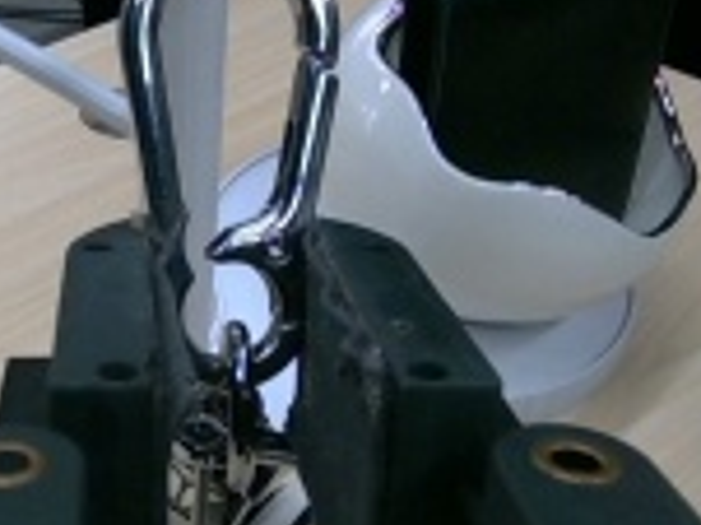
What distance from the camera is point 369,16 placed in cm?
35.6

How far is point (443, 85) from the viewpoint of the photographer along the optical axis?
1.045 feet

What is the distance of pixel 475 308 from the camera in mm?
356

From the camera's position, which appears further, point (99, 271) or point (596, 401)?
point (596, 401)

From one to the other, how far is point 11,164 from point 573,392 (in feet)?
0.855

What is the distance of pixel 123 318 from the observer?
3.39 inches

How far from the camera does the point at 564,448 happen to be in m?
0.077

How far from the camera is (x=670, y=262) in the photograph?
45.0 cm

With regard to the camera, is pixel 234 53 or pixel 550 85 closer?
pixel 550 85

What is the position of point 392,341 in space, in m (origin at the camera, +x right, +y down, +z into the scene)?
(0.003, 0.006, 0.086)

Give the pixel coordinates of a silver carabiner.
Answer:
(225, 95)

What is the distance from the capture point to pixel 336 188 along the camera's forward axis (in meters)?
0.344

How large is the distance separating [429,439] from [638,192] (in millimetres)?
330

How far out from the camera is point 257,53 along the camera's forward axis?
56.4 centimetres

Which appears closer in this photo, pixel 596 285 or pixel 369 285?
pixel 369 285

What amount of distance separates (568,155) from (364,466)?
0.294m

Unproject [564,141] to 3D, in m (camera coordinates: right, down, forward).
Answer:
(0.070, -0.041, 0.359)
